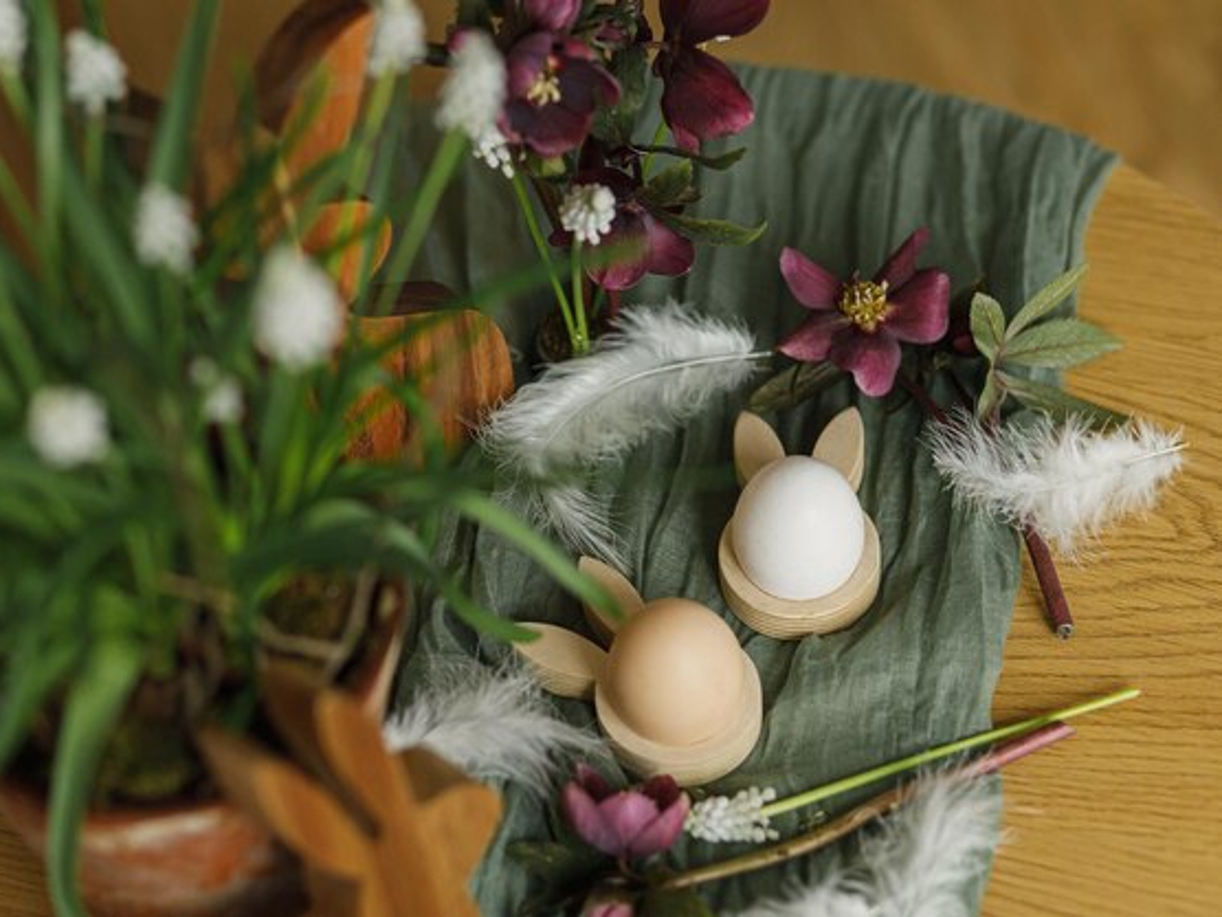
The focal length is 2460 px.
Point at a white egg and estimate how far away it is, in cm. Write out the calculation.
Location: (798, 528)
Opposite edges: (796, 456), (801, 599)
Span in pixels = √((801 - 796)² + (599 - 456)²) = 143 px
Physical span ≈ 5.1 cm
Distance = focal length × physical span / span in pixels = 2460 × 5.1 / 143 = 87.7 cm
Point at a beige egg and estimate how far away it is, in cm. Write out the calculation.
Location: (675, 671)
Opposite edges: (667, 599), (682, 744)
Span in pixels = √((682 - 667)² + (744 - 599)²) = 146 px
Physical span ≈ 5.0 cm
Distance = focal length × physical span / span in pixels = 2460 × 5.0 / 146 = 84.2 cm
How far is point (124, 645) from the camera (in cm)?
70.5
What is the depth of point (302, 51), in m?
0.777
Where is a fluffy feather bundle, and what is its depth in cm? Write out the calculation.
Location: (612, 412)
Opposite edges: (519, 491), (724, 322)
Span in pixels = √((724 - 519)² + (491 - 322)²) = 266 px
Physical span ≈ 10.2 cm
Distance = focal length × physical span / span in pixels = 2460 × 10.2 / 266 = 94.3 cm
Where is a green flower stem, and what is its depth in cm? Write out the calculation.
Location: (943, 750)
Opposite edges: (759, 812), (1137, 689)
Span in pixels = √((1137 - 759)² + (812 - 689)²) = 398 px
Physical span ≈ 13.9 cm
Distance = focal length × physical span / span in pixels = 2460 × 13.9 / 398 = 85.9 cm
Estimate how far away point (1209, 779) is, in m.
0.870
